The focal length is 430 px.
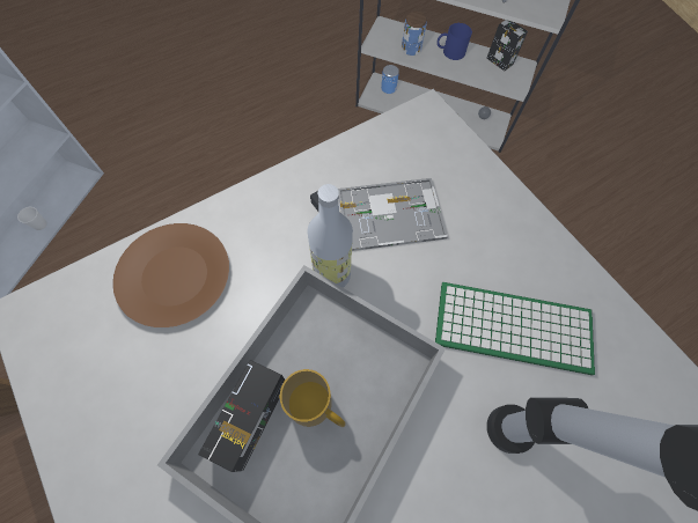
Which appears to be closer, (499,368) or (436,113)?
(499,368)

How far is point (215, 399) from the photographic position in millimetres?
740

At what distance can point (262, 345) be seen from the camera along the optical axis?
0.816 meters

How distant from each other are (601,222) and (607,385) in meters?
1.216

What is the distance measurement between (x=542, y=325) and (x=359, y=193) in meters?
0.468

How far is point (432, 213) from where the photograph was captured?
957 millimetres

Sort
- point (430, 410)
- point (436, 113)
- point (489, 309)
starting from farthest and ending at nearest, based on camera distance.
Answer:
point (436, 113), point (489, 309), point (430, 410)

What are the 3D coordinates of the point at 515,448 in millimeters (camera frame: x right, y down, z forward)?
(282, 316, 733)

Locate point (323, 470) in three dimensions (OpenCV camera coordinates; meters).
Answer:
(-0.043, 0.355, 0.744)

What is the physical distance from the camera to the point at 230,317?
2.806ft

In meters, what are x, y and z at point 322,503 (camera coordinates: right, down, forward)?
(-0.044, 0.400, 0.724)

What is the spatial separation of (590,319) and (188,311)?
0.788 m

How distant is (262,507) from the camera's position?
72.1 centimetres

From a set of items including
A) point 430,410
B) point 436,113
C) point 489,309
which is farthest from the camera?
point 436,113

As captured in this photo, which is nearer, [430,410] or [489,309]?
[430,410]

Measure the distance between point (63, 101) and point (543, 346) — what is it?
226.2cm

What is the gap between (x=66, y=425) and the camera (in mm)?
771

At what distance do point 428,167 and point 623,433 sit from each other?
2.328 ft

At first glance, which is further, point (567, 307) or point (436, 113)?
point (436, 113)

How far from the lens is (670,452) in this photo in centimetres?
34.8

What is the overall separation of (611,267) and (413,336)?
1.336 meters

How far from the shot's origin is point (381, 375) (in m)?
0.811

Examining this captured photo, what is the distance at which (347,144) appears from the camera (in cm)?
103.6
